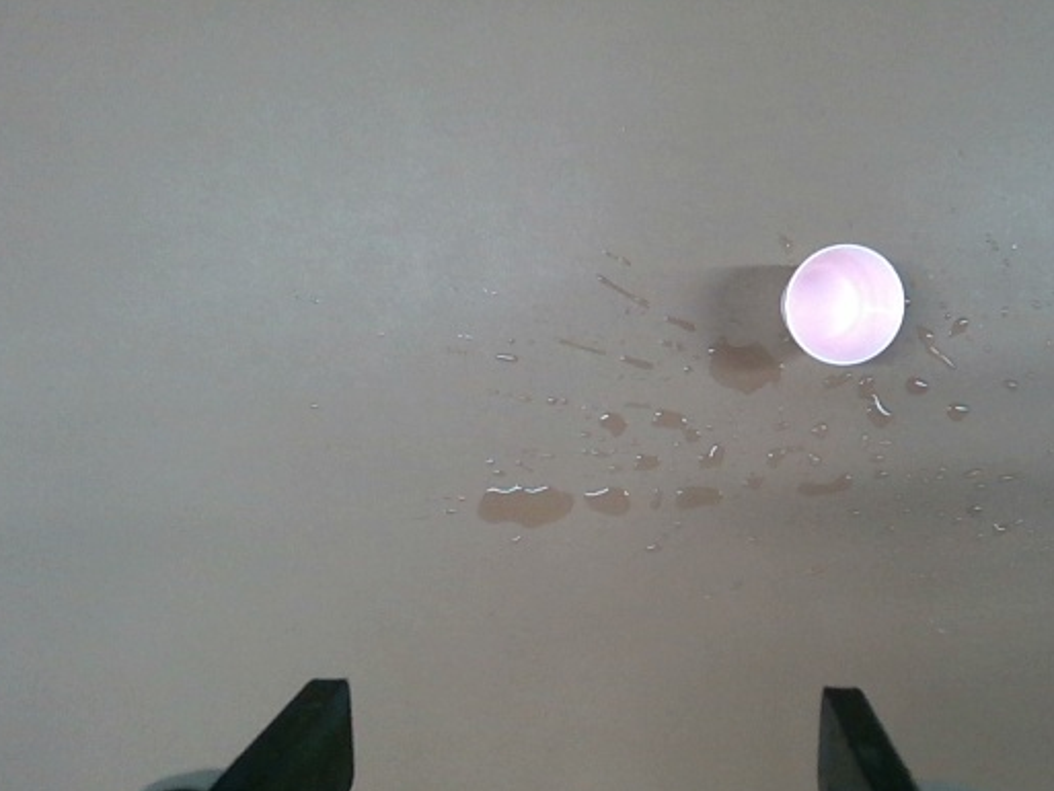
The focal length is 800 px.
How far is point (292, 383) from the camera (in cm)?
61.6
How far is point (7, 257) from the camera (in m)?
0.604
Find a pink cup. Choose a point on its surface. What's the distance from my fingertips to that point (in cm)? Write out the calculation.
Where the fingertips would meet: at (587, 731), depth ≈ 16.4 cm
Pink cup: at (843, 298), depth ≈ 57.2 cm
Forward = object depth - fingertip depth = 57.2 - 16.4 = 40.8 cm
Right of the fingertips ≈ 15.8 cm
Down from the fingertips ≈ -15.7 cm
Straight-line distance = √(forward² + right² + down²) = √(40.8² + 15.8² + (-15.7)²) = 46.5 cm
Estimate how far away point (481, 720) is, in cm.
65.8
